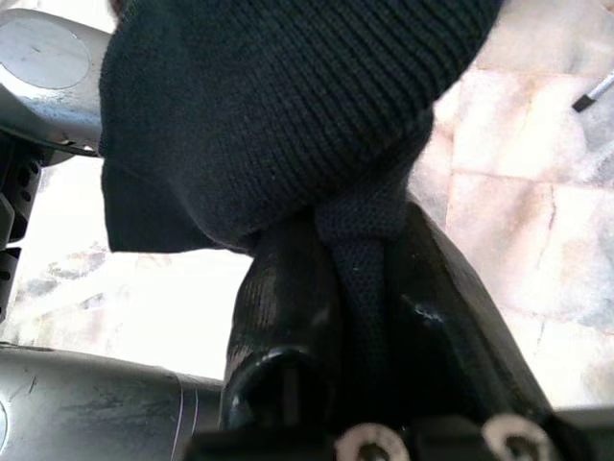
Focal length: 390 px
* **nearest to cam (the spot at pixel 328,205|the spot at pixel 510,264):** The spot at pixel 328,205
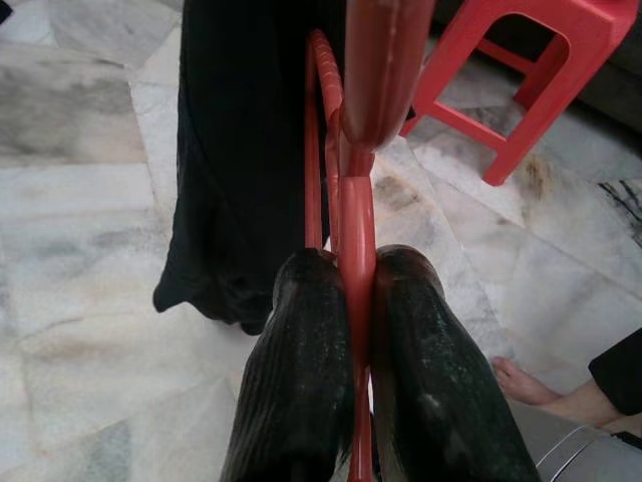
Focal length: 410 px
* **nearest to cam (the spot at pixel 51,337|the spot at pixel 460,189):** The spot at pixel 51,337
